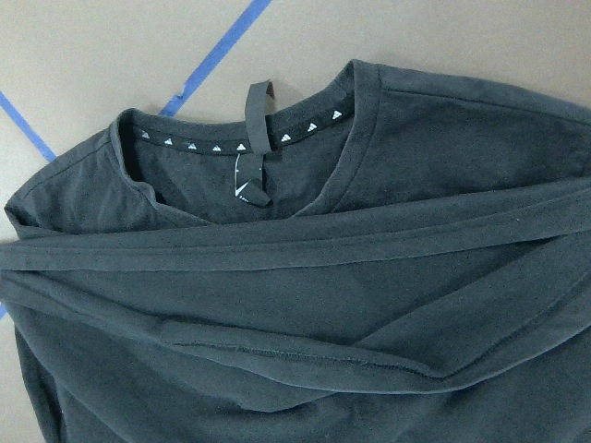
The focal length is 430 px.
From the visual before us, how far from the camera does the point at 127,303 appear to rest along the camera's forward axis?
345 millimetres

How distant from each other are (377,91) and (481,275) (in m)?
0.135

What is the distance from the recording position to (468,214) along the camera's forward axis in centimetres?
26.7

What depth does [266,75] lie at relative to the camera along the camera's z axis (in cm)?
30.0

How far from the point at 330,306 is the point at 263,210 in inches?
3.32

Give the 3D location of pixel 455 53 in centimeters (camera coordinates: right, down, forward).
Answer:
(9.8, -10.3, 26.4)

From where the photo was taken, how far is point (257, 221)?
313 mm

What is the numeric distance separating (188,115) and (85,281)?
0.538 ft

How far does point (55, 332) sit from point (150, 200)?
14.8 centimetres

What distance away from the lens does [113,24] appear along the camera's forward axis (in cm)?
32.1

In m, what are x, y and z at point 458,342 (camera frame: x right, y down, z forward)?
(0.104, 0.079, 0.274)

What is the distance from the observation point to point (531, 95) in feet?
0.839

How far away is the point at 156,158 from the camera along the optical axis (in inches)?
13.14

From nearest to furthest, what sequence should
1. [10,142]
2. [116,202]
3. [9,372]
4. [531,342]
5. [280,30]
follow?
[531,342] → [280,30] → [116,202] → [10,142] → [9,372]

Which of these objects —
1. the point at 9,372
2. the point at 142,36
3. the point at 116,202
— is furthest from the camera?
the point at 9,372

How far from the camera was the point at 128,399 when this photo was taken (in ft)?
1.165

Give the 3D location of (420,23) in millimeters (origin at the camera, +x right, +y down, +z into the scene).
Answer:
(77, -123, 266)

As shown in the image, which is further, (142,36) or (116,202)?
(116,202)

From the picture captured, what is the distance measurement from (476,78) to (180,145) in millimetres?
210

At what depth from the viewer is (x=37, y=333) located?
36.8 cm

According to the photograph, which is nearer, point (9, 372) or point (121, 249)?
point (121, 249)

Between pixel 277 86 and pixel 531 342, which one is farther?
pixel 277 86

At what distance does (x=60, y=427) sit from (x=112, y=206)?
222 mm
